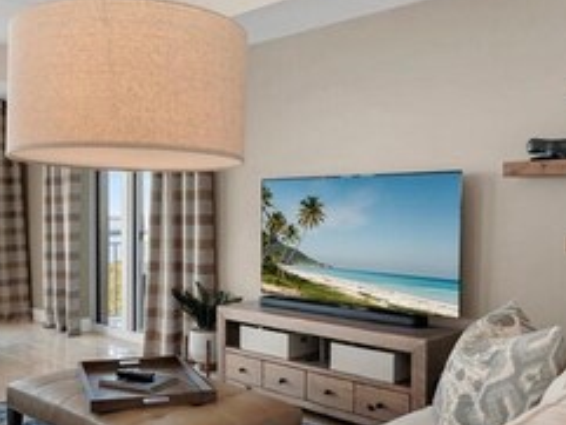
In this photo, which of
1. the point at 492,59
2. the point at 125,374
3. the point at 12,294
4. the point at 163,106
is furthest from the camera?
the point at 12,294

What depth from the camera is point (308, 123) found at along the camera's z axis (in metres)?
4.20

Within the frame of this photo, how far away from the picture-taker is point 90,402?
2.38 m

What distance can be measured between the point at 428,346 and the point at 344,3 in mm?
1876

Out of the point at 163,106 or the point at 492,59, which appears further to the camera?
the point at 492,59

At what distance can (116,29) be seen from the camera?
1137 mm

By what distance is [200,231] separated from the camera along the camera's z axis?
15.1 ft

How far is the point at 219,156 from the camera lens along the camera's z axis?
1386 millimetres

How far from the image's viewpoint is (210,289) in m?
4.61

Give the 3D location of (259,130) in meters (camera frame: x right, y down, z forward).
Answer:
(-0.20, -0.58, 4.46)

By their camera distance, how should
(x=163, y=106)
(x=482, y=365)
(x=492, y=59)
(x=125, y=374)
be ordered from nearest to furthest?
(x=163, y=106), (x=482, y=365), (x=125, y=374), (x=492, y=59)

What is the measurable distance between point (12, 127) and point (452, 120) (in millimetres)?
2785

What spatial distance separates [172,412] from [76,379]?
0.63 m

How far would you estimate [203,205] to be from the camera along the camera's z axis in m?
4.60

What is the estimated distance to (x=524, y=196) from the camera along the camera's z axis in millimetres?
3369

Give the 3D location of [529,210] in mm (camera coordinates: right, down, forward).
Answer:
(1174, -18, 3358)

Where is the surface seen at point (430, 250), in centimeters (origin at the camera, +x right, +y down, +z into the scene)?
(74, 19, 349)

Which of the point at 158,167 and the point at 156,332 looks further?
the point at 156,332

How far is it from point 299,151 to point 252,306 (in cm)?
106

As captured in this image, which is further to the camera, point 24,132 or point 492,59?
point 492,59

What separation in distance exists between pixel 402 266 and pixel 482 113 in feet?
2.95

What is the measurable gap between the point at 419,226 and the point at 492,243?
1.18 ft

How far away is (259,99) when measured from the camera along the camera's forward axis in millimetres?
4461
